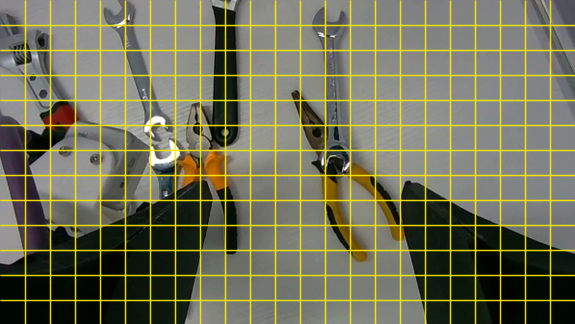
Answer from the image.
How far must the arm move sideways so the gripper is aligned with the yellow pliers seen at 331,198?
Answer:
24 millimetres to the right
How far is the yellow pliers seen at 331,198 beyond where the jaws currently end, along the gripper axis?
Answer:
95 millimetres
